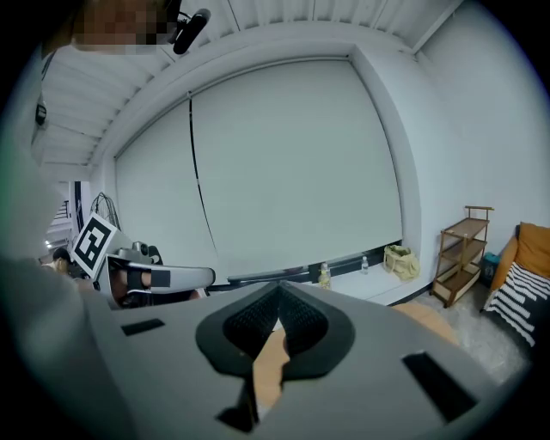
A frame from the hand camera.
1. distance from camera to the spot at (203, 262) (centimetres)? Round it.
113 cm.
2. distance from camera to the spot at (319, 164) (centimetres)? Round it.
92 cm.
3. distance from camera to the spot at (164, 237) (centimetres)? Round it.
114 cm.
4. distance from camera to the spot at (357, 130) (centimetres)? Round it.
86 cm.
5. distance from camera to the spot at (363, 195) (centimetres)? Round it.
92 cm.
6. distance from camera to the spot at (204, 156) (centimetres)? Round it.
99 cm.
